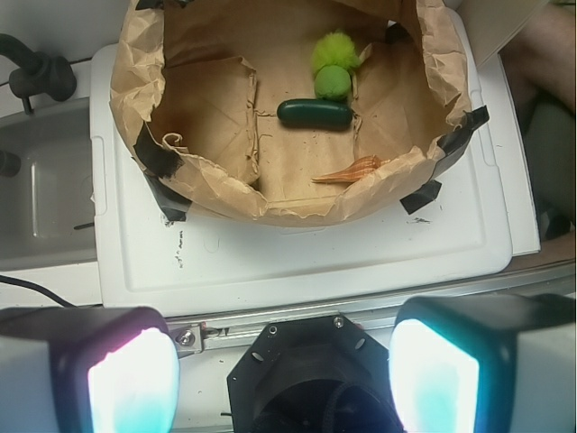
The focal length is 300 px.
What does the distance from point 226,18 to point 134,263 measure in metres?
0.256

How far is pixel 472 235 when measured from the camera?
0.286 m

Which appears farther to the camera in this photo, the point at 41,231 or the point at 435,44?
the point at 41,231

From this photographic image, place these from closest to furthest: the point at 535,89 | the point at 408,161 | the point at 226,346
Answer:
the point at 408,161 < the point at 226,346 < the point at 535,89

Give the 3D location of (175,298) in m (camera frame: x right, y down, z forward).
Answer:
(-0.095, 0.074, 0.284)

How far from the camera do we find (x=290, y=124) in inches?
11.84

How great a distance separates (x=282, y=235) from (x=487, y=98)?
265 mm

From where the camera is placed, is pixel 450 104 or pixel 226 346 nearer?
pixel 450 104

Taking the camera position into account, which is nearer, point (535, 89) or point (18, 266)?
point (18, 266)

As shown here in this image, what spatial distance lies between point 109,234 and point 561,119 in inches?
28.20

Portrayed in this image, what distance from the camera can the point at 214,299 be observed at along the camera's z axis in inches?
11.16

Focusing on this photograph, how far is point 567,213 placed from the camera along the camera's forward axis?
450mm

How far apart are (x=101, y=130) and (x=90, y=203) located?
77mm

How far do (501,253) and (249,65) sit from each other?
0.319 metres

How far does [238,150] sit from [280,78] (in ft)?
0.291

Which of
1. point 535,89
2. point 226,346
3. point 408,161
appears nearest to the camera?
point 408,161

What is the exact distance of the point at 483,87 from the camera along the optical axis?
30.2cm

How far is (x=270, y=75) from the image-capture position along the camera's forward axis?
0.306 m

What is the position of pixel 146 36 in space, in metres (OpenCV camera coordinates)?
(-0.090, -0.130, 0.200)

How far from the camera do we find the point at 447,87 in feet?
0.663

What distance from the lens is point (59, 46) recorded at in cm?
30.3

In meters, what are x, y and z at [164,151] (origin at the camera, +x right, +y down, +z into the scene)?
(-0.062, -0.040, 0.167)

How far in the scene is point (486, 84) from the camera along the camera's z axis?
30.3 cm
